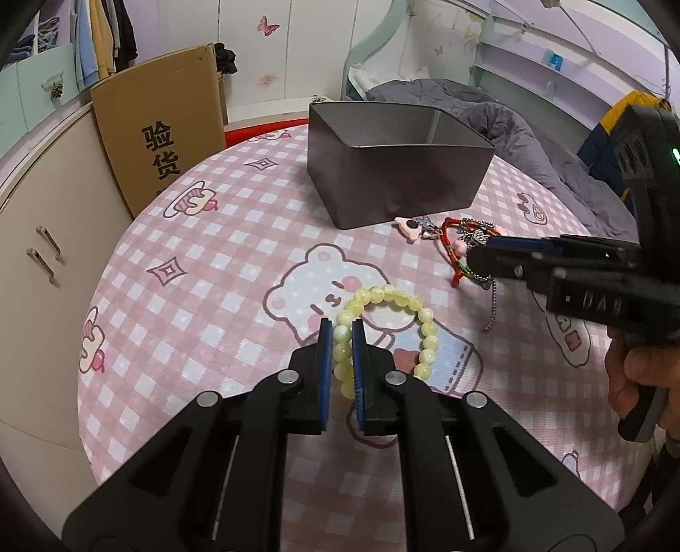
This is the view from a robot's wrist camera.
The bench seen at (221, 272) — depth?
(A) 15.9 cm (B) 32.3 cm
A
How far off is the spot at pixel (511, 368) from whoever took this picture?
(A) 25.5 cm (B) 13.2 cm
B
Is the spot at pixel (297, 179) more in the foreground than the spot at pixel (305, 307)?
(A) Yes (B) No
B
